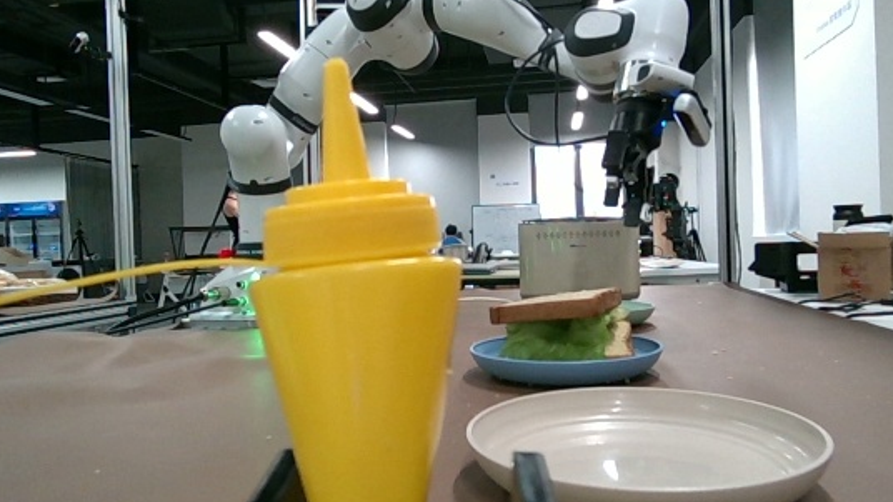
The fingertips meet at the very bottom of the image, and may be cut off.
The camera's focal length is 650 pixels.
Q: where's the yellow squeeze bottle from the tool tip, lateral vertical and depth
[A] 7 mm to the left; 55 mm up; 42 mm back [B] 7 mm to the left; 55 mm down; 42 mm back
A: [A]
